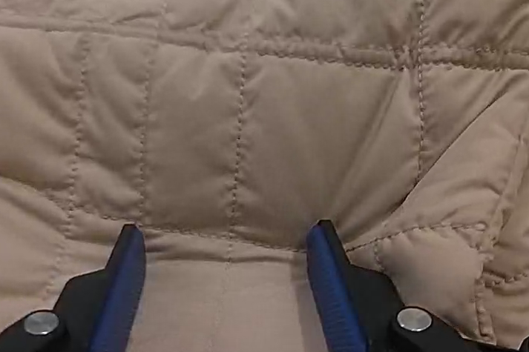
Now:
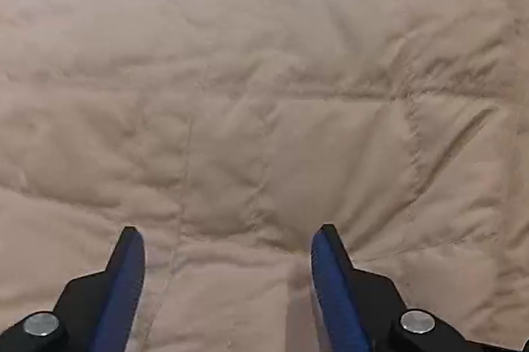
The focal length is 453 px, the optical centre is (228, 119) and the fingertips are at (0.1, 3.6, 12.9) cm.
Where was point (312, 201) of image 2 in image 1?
[303, 190]
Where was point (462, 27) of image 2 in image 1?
out of view
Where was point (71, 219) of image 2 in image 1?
[11, 199]
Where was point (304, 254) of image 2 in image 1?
[292, 249]
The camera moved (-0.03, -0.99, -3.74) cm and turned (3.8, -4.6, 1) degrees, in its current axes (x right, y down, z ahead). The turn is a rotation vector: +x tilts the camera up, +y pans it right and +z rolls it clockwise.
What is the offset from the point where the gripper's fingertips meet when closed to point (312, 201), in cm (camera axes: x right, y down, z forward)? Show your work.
Match in image 1: (303, 190)
Lens distortion: small
Corrected for the turn = (303, 190) rotated by (-3.8, 4.6, -1) degrees = (344, 221)
Shift in x = 344 - 312 = 32 px
Pixels from centre = 344 - 228 = 116 px
Depth = (focal length * move right - pixels from centre * move ahead) / shift = (453 * (-0.03) - 116 * (-3.74)) / 32 = (-13.59 - (-433.84)) / 32 = 420.25 / 32 = 13.1 cm
Right of the camera = (x - centre x) * depth / focal length = (312 - 228) * 13.1 / 453 = 2.4 cm
Down from the camera = (y - centre y) * depth / focal length = (201 - 119) * 13.1 / 453 = 2.4 cm
Offset = (right, down, depth) - fingertips = (2.4, 2.4, 13.1) - (0.1, 3.6, 12.9) = (2.3, -1.2, 0.2) cm
Would closing now pinch that exact spot? maybe
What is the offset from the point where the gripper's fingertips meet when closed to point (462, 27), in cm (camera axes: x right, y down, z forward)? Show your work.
Match in image 1: out of view, so can't triangulate
Estimated depth: about 14.5 cm
Right of the camera: about 8.4 cm
Down from the camera: about -3.3 cm
Offset = (right, down, depth) - fingertips = (8.4, -3.3, 14.5) - (0.1, 3.6, 12.9) = (8.3, -6.9, 1.6) cm
Would closing now pinch that exact spot? no
